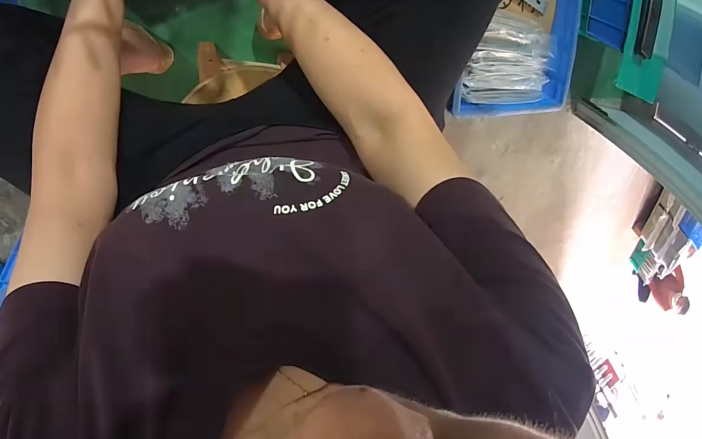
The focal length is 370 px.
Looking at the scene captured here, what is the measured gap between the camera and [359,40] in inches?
12.06

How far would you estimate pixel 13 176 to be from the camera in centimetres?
27.2

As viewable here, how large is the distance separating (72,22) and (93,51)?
0.129 ft

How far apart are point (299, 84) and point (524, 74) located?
17.48 inches

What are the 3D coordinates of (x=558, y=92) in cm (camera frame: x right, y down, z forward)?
(43.8, -23.1, 62.3)

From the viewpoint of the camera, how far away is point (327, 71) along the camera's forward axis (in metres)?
0.313

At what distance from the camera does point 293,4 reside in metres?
0.298

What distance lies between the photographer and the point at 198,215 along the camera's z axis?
20.3cm

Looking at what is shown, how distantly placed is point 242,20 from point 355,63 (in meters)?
0.431

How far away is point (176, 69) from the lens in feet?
1.943

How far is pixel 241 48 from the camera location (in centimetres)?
63.5

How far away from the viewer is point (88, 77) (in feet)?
0.788

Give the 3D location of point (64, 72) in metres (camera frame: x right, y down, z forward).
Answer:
(-0.244, -0.128, 0.226)

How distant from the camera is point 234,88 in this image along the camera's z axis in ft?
1.470

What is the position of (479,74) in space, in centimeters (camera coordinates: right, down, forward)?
(22.5, -22.7, 54.9)

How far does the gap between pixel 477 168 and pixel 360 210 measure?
986 mm
